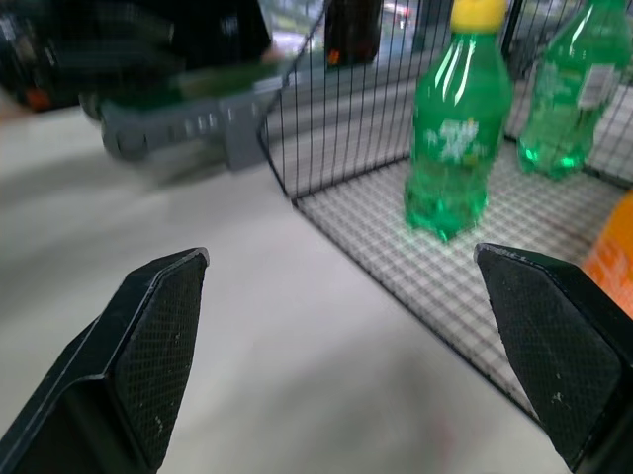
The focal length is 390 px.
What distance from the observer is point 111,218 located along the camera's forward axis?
32.7cm

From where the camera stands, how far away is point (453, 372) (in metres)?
0.209

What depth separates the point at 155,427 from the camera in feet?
0.224

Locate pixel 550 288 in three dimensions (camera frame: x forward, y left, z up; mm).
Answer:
(72, -44, -10)

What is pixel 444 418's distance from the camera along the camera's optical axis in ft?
0.625

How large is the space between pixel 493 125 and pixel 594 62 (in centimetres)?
13.4

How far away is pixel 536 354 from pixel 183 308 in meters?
0.072

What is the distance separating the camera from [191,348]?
0.088 meters

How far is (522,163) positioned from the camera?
0.365 m

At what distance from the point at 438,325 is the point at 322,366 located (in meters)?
0.075

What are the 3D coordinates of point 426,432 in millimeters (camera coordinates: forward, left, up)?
(185, -55, -94)

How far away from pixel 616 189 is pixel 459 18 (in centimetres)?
23.6

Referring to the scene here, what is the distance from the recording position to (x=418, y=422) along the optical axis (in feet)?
0.620

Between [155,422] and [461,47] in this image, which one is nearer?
[155,422]

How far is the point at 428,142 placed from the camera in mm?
252

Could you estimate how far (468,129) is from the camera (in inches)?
9.27

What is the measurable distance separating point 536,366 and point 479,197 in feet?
0.714

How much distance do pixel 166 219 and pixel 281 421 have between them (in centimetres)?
19.9

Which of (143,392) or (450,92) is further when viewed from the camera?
(450,92)

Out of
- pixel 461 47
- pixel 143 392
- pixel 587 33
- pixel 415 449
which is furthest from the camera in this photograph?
pixel 587 33

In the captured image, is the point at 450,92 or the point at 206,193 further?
the point at 206,193

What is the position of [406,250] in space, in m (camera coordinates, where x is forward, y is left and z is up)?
(0.287, -0.070, -0.011)

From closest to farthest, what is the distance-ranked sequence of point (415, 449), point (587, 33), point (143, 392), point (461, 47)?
point (143, 392), point (415, 449), point (461, 47), point (587, 33)
